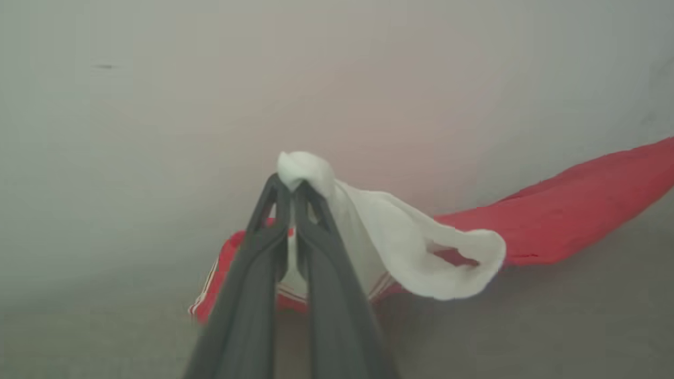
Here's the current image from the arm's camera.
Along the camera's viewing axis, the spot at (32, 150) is 12 in out.
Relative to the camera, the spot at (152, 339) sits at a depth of 9 in.
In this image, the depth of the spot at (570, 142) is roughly 20 in.
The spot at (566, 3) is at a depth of 16 in.
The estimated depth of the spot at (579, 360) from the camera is 9 in.
